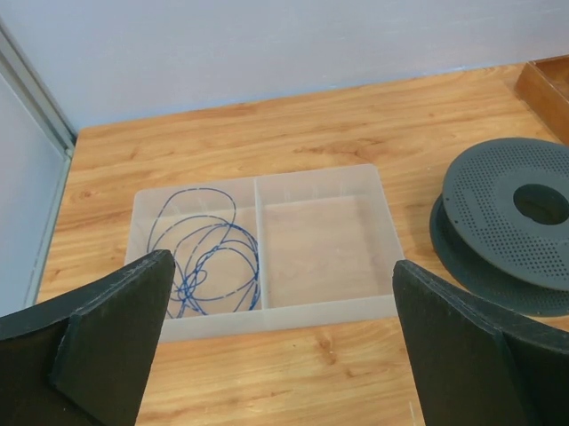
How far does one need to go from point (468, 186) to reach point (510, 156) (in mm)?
73

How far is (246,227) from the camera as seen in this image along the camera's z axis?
1.592 feet

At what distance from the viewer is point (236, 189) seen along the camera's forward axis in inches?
18.84

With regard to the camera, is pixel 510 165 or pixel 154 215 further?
pixel 154 215

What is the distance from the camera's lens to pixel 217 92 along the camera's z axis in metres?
0.62

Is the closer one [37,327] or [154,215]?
[37,327]

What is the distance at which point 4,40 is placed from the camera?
50.3 centimetres

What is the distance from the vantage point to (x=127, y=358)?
0.11 m

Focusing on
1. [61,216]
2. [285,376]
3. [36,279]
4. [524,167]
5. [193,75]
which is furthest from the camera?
[193,75]

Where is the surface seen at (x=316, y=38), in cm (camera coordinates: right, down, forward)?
(4.7, -26.1, 57.5)

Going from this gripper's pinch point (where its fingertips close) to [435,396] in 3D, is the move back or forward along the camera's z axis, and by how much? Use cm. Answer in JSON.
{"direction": "back", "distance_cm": 4.2}

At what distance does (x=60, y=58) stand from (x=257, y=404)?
20.97 inches

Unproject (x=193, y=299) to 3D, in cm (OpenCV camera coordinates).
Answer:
(-10.3, 9.8, 43.1)

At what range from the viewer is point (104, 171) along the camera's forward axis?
565 mm

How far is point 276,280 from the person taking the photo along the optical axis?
0.44 m

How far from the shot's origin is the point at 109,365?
0.324ft

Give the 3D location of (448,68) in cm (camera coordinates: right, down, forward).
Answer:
(27.7, -24.4, 64.6)

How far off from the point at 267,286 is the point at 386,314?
0.13 m

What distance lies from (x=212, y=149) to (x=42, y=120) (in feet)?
0.88

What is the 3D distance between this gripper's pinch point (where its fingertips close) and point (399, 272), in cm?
4.4

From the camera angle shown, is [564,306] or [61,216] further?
[61,216]

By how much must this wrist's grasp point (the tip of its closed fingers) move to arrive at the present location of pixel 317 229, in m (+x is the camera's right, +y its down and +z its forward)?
(0.042, 0.000, 0.328)

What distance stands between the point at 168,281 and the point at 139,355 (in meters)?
0.03

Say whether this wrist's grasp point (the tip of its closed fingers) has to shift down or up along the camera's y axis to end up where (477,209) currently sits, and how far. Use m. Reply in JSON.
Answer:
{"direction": "up", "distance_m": 0.024}

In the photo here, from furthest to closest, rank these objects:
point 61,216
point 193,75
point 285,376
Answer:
point 193,75 → point 61,216 → point 285,376

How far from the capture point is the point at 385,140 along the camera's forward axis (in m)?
0.56

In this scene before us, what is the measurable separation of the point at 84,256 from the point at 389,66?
1.759 feet
